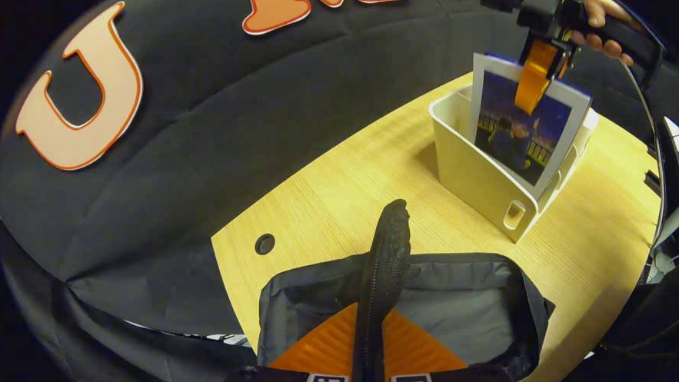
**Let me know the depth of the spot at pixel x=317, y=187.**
0.588 meters, roughly.

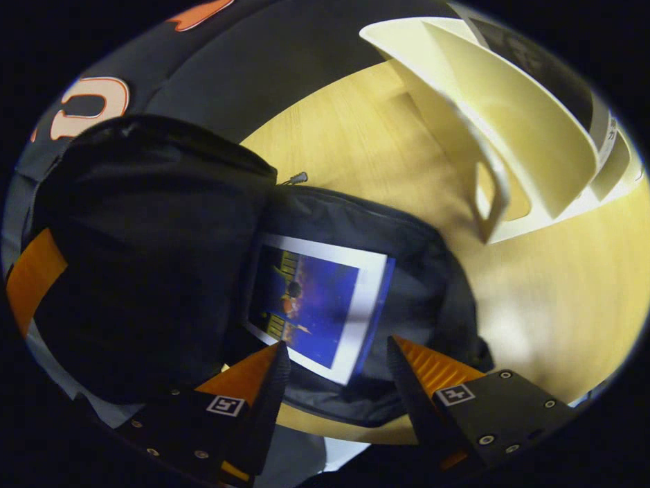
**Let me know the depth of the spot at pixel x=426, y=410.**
0.061 meters, roughly.

